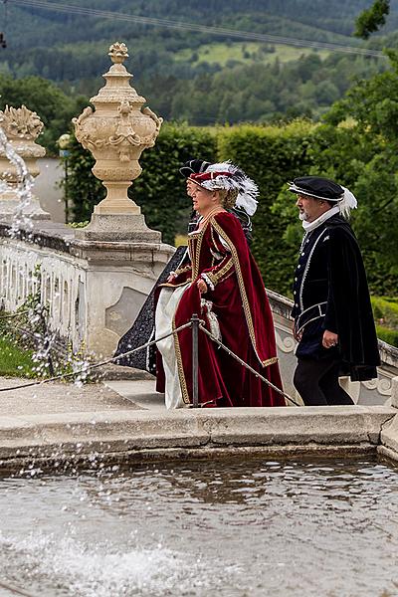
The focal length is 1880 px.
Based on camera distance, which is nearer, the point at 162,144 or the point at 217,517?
the point at 217,517

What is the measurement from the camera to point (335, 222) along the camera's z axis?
31.0 feet

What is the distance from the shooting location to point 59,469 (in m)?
7.81

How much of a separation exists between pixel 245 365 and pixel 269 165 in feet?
56.1

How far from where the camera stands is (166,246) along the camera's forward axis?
11.6 meters

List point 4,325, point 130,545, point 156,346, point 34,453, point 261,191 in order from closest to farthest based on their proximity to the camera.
point 130,545, point 34,453, point 156,346, point 4,325, point 261,191

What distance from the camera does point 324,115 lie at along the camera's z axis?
19543 millimetres

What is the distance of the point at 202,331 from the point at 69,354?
3.00m

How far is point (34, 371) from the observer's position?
1257 centimetres

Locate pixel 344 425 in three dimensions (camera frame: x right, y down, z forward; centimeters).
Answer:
(64, 56, 827)

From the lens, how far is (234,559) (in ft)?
20.7

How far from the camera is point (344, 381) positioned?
439 inches

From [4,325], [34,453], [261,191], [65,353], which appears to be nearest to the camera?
[34,453]

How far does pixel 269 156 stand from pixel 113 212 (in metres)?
14.5

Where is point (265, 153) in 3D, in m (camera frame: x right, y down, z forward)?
(0.93, -2.03, 26.28)

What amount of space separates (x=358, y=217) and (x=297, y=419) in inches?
402

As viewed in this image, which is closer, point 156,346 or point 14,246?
point 156,346

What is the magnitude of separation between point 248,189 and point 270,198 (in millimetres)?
16194

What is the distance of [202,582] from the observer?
600cm

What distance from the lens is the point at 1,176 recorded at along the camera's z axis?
17.0 metres

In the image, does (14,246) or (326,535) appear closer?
(326,535)

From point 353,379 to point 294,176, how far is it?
17.3 metres

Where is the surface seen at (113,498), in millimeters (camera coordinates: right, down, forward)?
(-332, 781, 7311)
